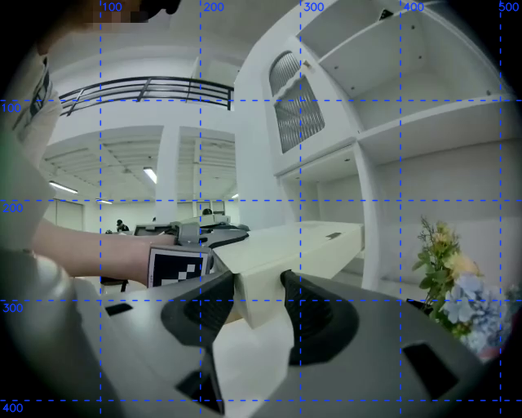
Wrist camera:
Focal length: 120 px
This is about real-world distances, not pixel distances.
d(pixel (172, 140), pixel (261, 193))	1293 millimeters.
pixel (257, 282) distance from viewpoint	95 millimeters.
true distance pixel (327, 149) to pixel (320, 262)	269 millimeters.
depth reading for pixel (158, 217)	1096 millimeters.
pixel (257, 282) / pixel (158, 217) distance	1485 millimeters.
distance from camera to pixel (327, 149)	263 millimeters.
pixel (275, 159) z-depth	434 millimeters.
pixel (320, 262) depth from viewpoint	127 millimeters.
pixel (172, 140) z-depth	1180 millimeters.
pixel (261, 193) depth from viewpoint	1024 millimeters.
